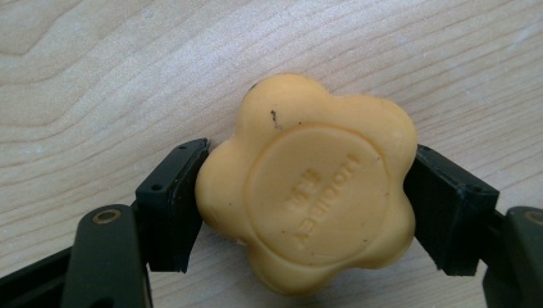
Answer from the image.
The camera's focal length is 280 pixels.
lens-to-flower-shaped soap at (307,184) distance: 64 millimeters.
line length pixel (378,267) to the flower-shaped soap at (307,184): 30 millimeters.
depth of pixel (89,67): 96 millimeters.
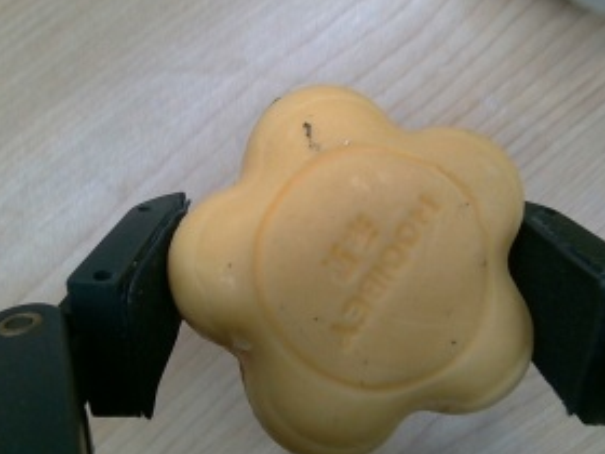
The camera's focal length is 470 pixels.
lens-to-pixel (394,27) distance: 144 millimeters.
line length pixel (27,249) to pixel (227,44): 90 millimeters.
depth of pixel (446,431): 154 millimeters.
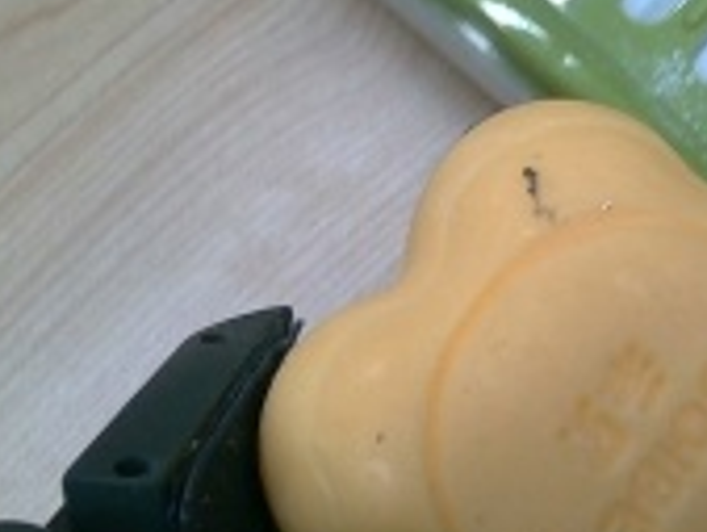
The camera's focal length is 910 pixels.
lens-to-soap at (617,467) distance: 63 millimeters.
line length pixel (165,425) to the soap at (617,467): 35 millimeters.
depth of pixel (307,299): 173 millimeters.
